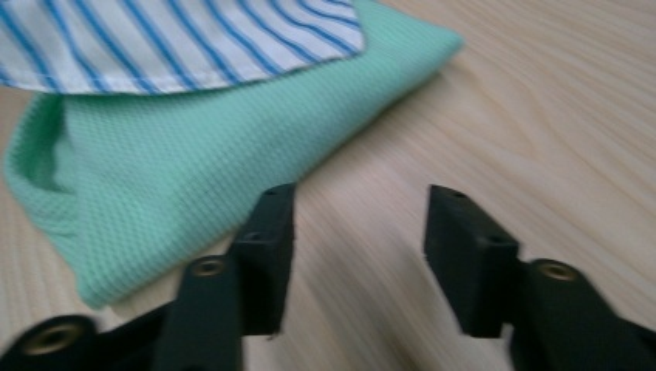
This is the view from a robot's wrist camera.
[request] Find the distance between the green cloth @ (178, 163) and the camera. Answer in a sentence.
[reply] The image puts the green cloth @ (178, 163) at a depth of 0.112 m.
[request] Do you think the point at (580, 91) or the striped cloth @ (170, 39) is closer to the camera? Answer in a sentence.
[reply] Of the two, the point at (580, 91) and the striped cloth @ (170, 39), the one nearest the camera is the striped cloth @ (170, 39).
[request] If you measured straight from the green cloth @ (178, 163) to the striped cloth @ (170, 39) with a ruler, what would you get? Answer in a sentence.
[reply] In the real scene, the green cloth @ (178, 163) and the striped cloth @ (170, 39) are separated by 0.051 m, point to point.
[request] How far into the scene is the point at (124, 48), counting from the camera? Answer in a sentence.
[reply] The image puts the point at (124, 48) at a depth of 0.122 m.
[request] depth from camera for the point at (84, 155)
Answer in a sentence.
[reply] Relative to the camera, the point at (84, 155) sits at a depth of 0.120 m.
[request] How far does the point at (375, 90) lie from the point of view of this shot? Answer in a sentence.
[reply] The point at (375, 90) sits 0.127 m from the camera.
